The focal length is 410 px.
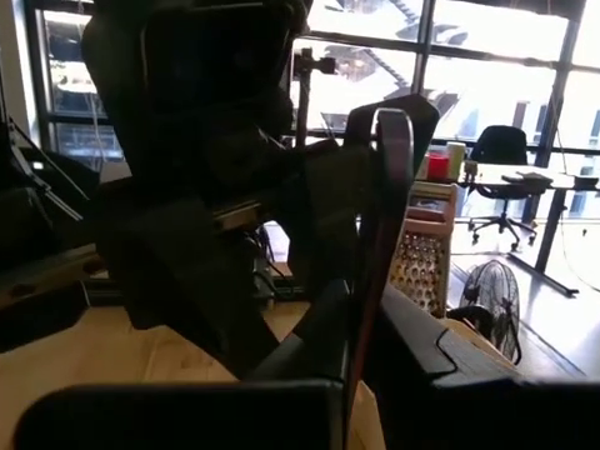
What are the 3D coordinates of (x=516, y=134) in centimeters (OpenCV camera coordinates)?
(200.1, -83.5, 361.2)

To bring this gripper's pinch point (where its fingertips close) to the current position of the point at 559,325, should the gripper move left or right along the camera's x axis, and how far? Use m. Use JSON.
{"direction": "right", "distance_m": 1.600}

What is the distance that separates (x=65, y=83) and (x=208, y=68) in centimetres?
405.6

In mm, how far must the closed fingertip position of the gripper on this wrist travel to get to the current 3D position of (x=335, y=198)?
46

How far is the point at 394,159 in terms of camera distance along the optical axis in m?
0.067

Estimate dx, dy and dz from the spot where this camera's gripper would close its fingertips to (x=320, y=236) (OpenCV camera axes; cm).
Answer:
(-0.9, -1.4, 3.2)

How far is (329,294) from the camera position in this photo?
9.3cm

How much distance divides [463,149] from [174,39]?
8.581 feet

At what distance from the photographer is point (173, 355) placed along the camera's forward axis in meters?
0.593

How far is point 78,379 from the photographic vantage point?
53.2 cm

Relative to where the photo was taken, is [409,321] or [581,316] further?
[581,316]

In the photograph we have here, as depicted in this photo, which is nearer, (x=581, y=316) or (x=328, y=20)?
(x=581, y=316)

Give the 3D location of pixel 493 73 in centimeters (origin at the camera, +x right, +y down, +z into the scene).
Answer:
(191.3, -150.3, 388.7)

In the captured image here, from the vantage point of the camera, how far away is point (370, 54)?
12.144 feet

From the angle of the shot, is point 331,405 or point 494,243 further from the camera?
point 494,243

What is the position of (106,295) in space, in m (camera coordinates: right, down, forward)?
(-0.334, 0.123, 0.717)

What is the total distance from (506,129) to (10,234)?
4124 mm

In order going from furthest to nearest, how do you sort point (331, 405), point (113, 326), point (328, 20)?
point (328, 20) > point (113, 326) > point (331, 405)

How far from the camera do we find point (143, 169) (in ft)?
0.473

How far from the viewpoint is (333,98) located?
12.237ft

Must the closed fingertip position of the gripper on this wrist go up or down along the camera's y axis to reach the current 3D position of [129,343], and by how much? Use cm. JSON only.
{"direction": "down", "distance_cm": 15.7}

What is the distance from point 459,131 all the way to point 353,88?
1201 mm

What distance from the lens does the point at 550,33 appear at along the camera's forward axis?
12.570 ft

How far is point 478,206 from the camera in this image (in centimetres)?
416.1

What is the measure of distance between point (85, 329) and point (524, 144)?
12.842ft

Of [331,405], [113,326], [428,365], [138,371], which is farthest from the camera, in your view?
[113,326]

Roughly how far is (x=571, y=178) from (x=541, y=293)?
847 mm
